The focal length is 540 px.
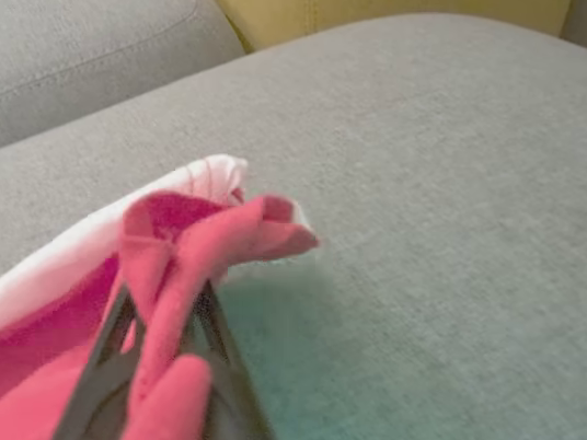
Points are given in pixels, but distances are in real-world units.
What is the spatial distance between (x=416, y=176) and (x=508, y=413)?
10.6 cm

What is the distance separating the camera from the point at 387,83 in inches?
12.00

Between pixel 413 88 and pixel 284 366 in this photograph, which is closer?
pixel 284 366

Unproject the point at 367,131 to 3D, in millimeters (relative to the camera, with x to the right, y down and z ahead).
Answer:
(33, -41, 270)

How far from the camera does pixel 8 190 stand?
9.84 inches

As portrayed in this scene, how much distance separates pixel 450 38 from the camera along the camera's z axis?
343 mm

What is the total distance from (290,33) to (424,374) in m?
0.373

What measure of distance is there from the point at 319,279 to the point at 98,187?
118 millimetres

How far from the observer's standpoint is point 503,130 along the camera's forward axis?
267mm

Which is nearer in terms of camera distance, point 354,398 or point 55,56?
point 354,398

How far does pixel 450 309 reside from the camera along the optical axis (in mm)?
191

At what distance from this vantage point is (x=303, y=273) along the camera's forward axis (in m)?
0.200

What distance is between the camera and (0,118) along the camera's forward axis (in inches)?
15.51

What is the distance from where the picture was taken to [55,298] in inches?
6.25

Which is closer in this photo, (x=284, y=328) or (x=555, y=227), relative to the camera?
(x=284, y=328)

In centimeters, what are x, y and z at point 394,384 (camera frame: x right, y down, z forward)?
(2.9, 4.9, 17.0)

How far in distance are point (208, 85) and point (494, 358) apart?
21.5 centimetres
